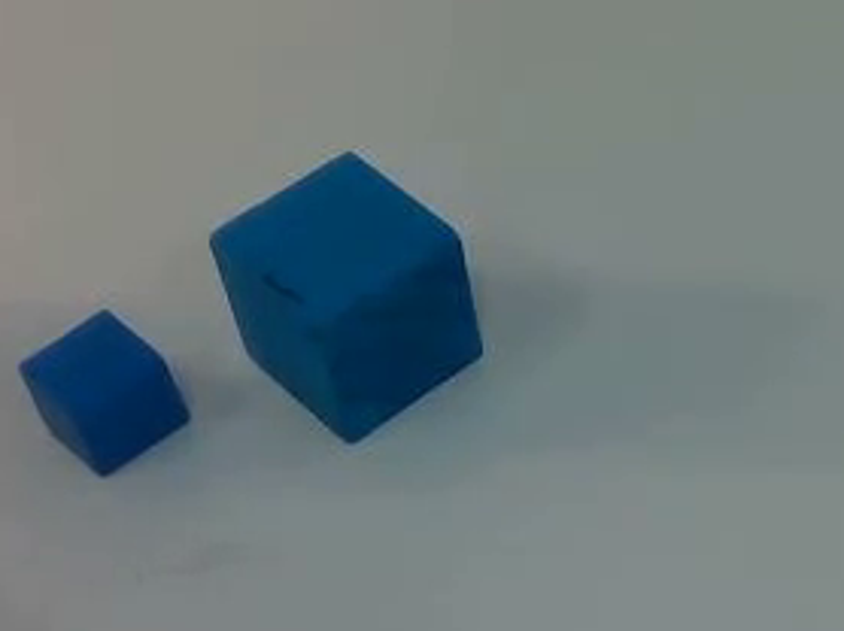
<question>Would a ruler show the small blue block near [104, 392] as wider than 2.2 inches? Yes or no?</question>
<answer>No.</answer>
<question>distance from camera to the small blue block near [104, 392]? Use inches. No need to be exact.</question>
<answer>19</answer>
